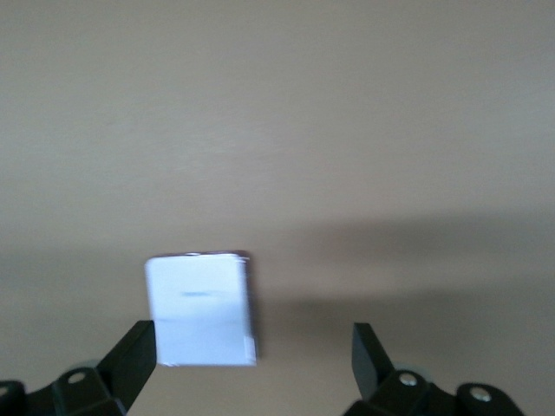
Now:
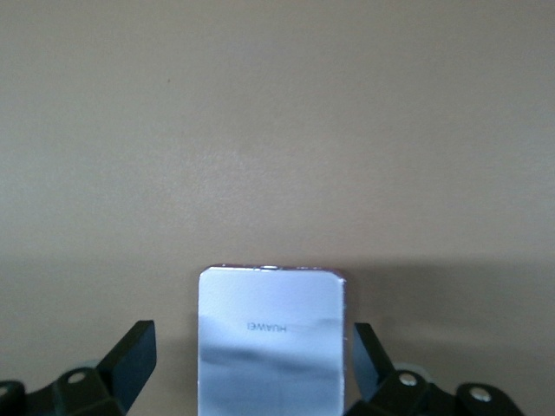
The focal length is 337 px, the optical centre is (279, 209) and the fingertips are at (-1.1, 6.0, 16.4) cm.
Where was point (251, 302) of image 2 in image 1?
[182, 279]
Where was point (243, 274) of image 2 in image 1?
[174, 260]
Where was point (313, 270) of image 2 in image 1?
[221, 254]
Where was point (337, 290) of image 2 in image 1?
[238, 266]
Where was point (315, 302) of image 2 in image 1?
[224, 274]
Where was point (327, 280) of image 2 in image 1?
[231, 260]
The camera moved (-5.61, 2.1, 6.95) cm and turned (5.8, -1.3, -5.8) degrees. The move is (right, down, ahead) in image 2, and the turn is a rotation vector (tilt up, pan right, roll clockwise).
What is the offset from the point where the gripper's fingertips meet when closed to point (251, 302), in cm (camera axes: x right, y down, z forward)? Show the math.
Match in image 1: (182, 279)
Lens distortion: small
Without the rotation = (182, 279) rotated by (-5.8, 1.3, 5.8) degrees = (179, 305)
Shift in x = 179 - 251 = -72 px
Pixels from centre = 179 - 279 = -100 px
Depth = (focal length · move right - pixels from centre · move ahead) / shift = (337 · (-5.61) - (-100) · 6.95) / (-72) = (-1890.57 - (-695)) / (-72) = -1195.57 / (-72) = 16.6 cm
Right of the camera = (x - centre x) · depth / focal length = (251 - 279) · 16.6 / 337 = -1.4 cm
Down from the camera = (y - centre y) · depth / focal length = (302 - 209) · 16.6 / 337 = 4.6 cm
Offset = (right, down, depth) - fingertips = (-1.4, 4.6, 16.6) - (-1.1, 6.0, 16.4) = (-0.3, -1.4, 0.2) cm
Between the fingers? maybe
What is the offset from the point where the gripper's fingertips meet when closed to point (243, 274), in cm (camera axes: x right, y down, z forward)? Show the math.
Match in image 1: (174, 260)
Lens distortion: small
Without the rotation = (174, 260) rotated by (-5.8, 1.3, 5.8) degrees = (174, 284)
Shift in x = 174 - 243 = -69 px
Pixels from centre = 174 - 279 = -105 px
Depth = (focal length · move right - pixels from centre · move ahead) / shift = (337 · (-5.61) - (-105) · 6.95) / (-69) = (-1890.57 - (-729.75)) / (-69) = -1160.82 / (-69) = 16.8 cm
Right of the camera = (x - centre x) · depth / focal length = (243 - 279) · 16.8 / 337 = -1.8 cm
Down from the camera = (y - centre y) · depth / focal length = (274 - 209) · 16.8 / 337 = 3.2 cm
Offset = (right, down, depth) - fingertips = (-1.8, 3.2, 16.8) - (-1.1, 6.0, 16.4) = (-0.7, -2.8, 0.4) cm
Between the fingers? no
